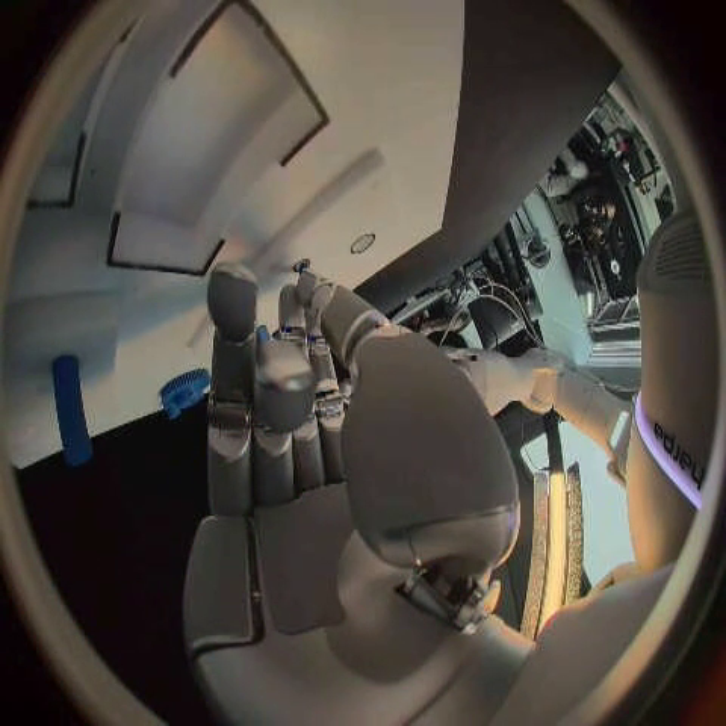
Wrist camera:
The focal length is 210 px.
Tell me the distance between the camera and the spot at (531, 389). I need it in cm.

35.8

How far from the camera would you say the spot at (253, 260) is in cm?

10.3

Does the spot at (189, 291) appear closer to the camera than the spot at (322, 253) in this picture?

Yes

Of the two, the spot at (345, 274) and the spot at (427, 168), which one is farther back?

spot at (345, 274)

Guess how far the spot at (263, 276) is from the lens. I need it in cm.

12.1

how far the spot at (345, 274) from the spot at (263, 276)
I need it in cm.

9.5

